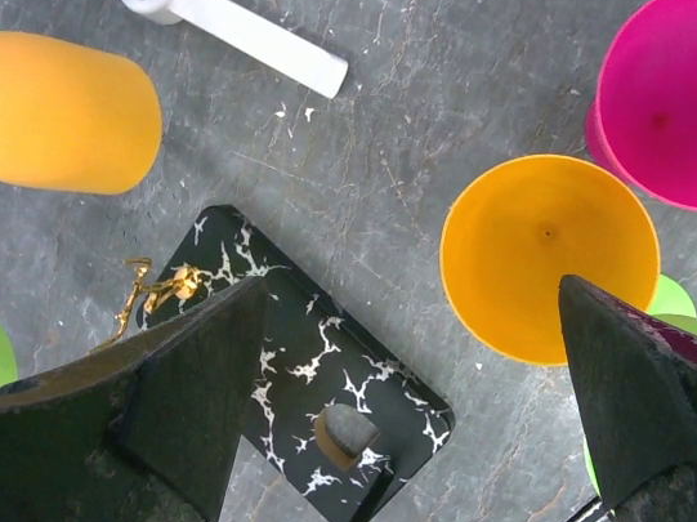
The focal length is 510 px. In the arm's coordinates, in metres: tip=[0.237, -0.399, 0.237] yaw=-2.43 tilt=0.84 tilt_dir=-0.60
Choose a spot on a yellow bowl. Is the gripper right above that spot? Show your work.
Yellow bowl: pixel (541, 218)
Going straight down, the gripper lands at: (454, 252)
Gap right in the picture ≈ 0.032 m
Gap up in the picture ≈ 0.009 m
Picture right, in the arm's axes = (cos(yaw), sin(yaw)) = (cos(-2.43), sin(-2.43)) = (-0.757, -0.653)
Picture up, in the arm's axes = (-sin(yaw), cos(yaw)) = (0.653, -0.757)
Move = gap right × picture right + gap up × picture up = 0.032 × (-0.757, -0.653) + 0.009 × (0.653, -0.757) = (-0.018, -0.028) m
New position = tip + move = (0.237, -0.399) + (-0.018, -0.028) = (0.219, -0.427) m
Distance to move = √((-0.018)² + (-0.028)²) = 0.033 m
Lined up (within 0.02 m)? 0.033 ≥ 0.02, so no
